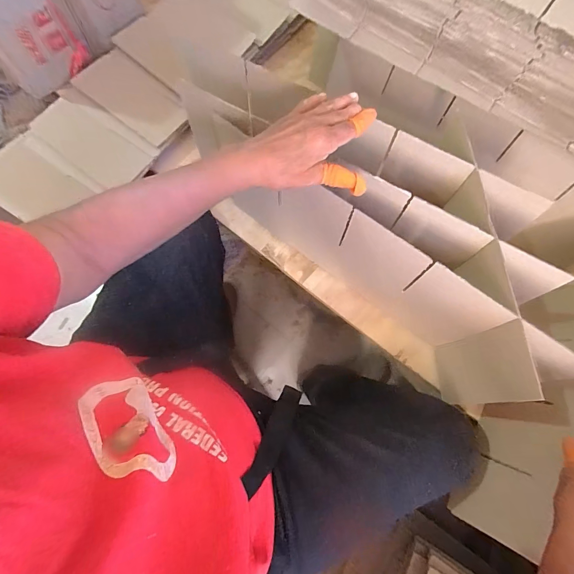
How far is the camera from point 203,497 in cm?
24.2

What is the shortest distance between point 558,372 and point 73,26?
90.3 cm

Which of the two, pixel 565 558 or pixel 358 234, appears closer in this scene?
pixel 565 558

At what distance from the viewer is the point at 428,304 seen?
0.440 meters

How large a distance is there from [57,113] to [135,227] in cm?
44.2

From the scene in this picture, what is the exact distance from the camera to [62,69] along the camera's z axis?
64.1 cm

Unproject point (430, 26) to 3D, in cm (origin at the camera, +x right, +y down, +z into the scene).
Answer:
(18.1, -32.5, 42.3)

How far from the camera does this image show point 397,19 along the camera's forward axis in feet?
1.449

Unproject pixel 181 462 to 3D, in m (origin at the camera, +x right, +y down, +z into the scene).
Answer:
(-0.083, 0.141, 0.259)

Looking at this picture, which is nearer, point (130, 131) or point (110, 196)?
point (110, 196)

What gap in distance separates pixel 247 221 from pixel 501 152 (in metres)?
0.426

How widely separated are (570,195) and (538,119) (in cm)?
14.2

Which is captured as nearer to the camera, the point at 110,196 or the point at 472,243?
the point at 110,196

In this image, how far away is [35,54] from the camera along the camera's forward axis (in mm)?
603

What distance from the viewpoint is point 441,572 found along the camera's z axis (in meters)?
0.460

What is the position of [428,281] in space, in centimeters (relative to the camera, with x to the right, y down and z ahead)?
(17.6, -0.6, 39.9)

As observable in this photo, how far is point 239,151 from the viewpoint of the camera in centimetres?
34.6

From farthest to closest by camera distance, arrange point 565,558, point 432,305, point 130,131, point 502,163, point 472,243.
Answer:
point 130,131 → point 502,163 → point 432,305 → point 472,243 → point 565,558

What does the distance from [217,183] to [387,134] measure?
0.238 m

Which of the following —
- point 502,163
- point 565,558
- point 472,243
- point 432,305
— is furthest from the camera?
point 502,163

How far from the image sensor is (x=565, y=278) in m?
0.365

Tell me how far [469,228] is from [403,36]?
11.01 inches

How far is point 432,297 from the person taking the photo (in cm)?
42.1
